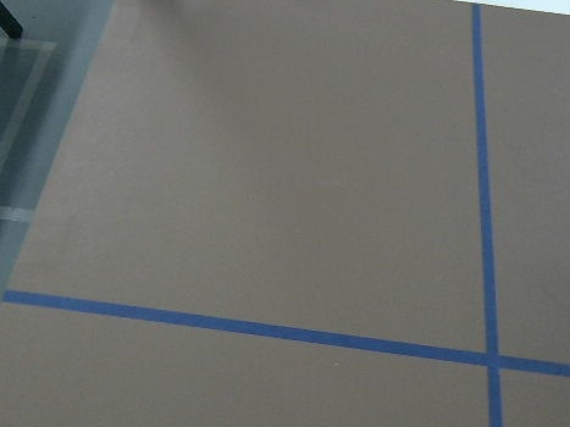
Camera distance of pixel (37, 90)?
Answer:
~160.9 centimetres.
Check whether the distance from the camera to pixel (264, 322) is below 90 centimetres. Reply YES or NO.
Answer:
YES.
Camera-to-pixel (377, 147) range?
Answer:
~55.6 centimetres.
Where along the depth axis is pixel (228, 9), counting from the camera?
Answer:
~63.7 centimetres.
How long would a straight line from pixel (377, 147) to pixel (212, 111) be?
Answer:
~16.8 centimetres.
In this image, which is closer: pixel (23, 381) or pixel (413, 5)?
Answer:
Pixel (23, 381).
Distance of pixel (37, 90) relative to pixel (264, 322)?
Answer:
~141.2 centimetres.
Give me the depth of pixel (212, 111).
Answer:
~56.4 centimetres.
